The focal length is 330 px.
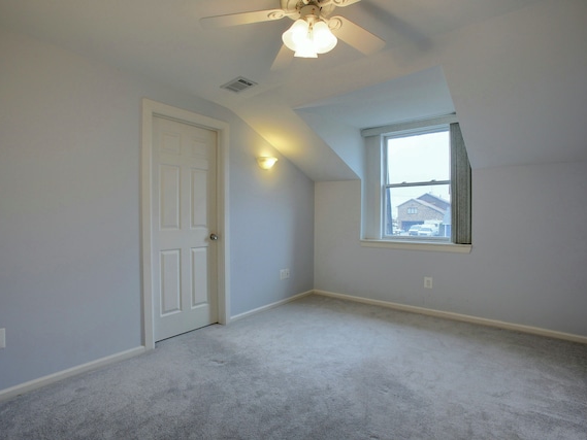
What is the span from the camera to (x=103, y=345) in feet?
7.91

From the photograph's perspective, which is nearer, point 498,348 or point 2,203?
point 2,203

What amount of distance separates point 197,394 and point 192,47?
2283 millimetres

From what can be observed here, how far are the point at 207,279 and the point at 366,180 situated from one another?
7.74 ft

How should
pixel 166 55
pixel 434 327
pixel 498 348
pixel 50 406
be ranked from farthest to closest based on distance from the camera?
pixel 434 327 → pixel 498 348 → pixel 166 55 → pixel 50 406

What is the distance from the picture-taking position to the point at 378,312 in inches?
147

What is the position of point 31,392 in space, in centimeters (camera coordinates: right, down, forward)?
(-166, 109, 204)

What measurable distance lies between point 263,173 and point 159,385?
2370 mm

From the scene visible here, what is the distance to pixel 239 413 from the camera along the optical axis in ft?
6.08

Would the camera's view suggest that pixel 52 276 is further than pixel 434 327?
No

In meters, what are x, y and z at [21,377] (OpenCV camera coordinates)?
(-1.72, 1.00, 2.03)

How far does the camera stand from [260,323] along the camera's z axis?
3.36 metres

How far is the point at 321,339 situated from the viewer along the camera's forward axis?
2949mm

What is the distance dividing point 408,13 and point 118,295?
274 cm

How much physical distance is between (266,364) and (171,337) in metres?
1.03

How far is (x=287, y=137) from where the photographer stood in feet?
12.0

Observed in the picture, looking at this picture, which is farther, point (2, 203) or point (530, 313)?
point (530, 313)

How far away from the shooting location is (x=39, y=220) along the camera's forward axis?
2.10 meters

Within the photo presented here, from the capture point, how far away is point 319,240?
4.58m

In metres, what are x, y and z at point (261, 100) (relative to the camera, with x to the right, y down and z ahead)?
(-0.31, -1.17, 3.19)

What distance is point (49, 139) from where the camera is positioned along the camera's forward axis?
7.01 ft

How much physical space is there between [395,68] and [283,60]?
102cm

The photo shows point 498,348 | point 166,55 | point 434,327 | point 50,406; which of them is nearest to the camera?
point 50,406
